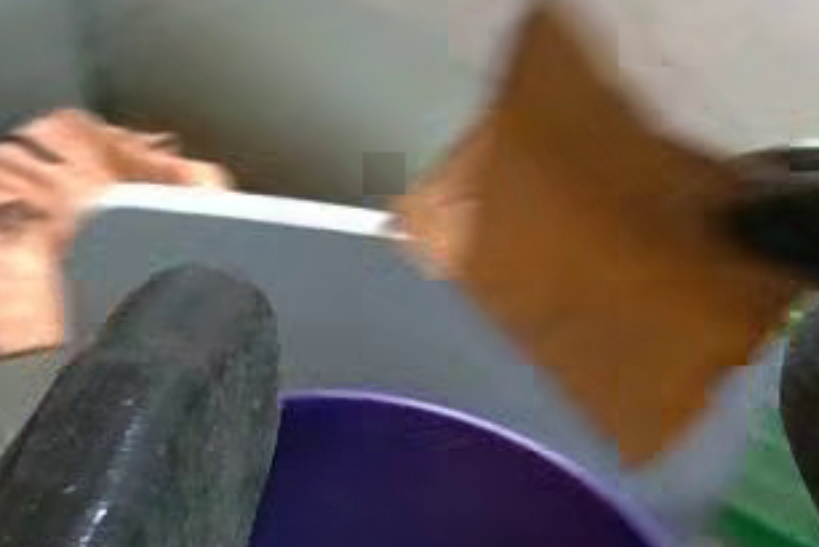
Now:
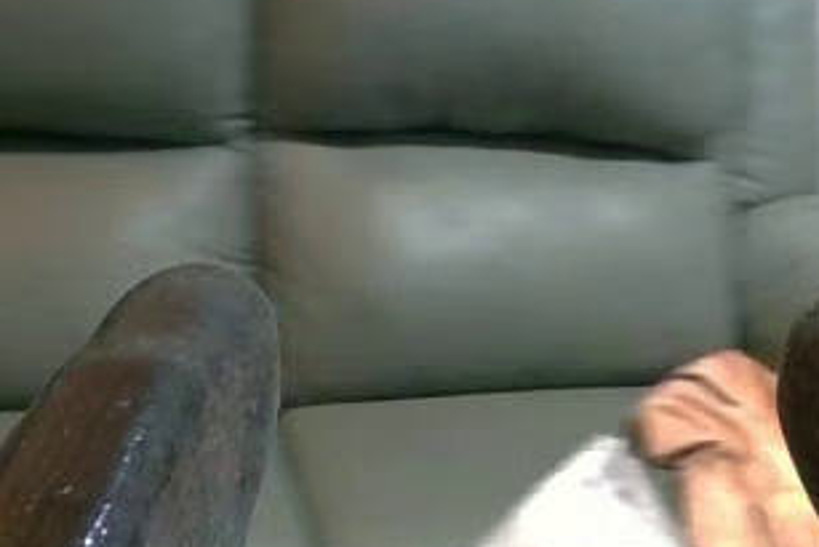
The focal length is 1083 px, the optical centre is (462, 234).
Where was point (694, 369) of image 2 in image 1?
[22, 131]
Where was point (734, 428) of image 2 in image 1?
[49, 185]
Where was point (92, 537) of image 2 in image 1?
on the gripper
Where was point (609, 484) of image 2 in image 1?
out of view
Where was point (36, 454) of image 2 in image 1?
on the gripper
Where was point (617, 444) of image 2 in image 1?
out of view
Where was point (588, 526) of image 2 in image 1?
out of view
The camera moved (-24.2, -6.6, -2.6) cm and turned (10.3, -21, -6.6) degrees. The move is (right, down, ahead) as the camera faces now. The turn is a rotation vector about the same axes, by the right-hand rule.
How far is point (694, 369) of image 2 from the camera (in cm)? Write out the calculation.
Match in image 1: (22, 131)
Lens distortion: small
Corrected for the turn = (22, 131) rotated by (-10.3, 21, 6.6) degrees = (444, 304)
Shift in x = 444 − 694 = -250 px
Pixels from centre = 444 − 462 = -18 px
Depth = (focal length × move right − pixels from centre × move ahead) ÷ shift = (1083 × (-24.2) − (-18) × (-2.6)) ÷ (-250) = (-26208.6 − 46.8) ÷ (-250) = -26255.4 ÷ (-250) = 105.0 cm
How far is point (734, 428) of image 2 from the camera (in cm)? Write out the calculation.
Match in image 1: (49, 185)
Lens distortion: small
Corrected for the turn = (49, 185) rotated by (-10.3, 21, 6.6) degrees = (460, 357)
Shift in x = 460 − 734 = -274 px
Pixels from centre = 460 − 462 = -2 px
Depth = (focal length × move right − pixels from centre × move ahead) ÷ shift = (1083 × (-24.2) − (-2) × (-2.6)) ÷ (-274) = (-26208.6 − 5.2) ÷ (-274) = -26213.8 ÷ (-274) = 95.7 cm
